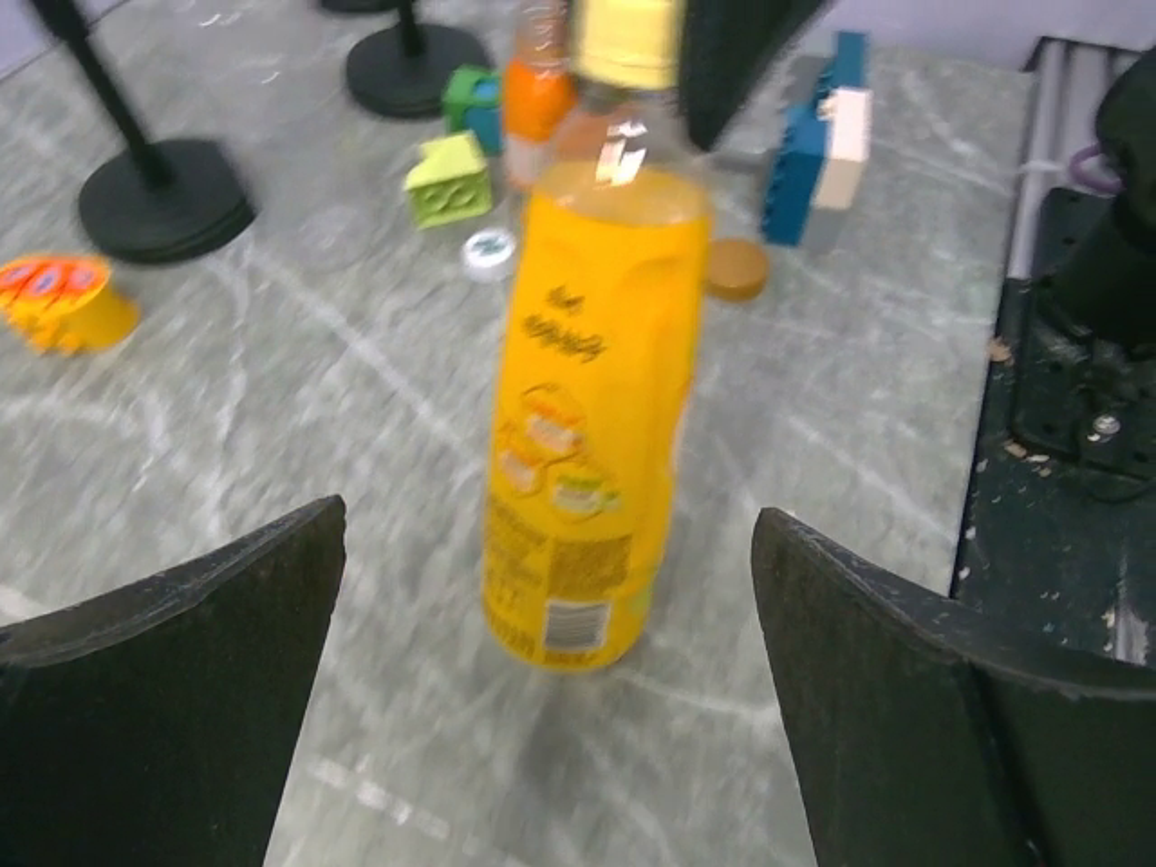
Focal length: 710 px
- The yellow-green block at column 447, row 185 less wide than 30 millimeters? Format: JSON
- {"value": false}
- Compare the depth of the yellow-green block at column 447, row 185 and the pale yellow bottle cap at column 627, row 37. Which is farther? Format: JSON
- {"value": "yellow-green block"}
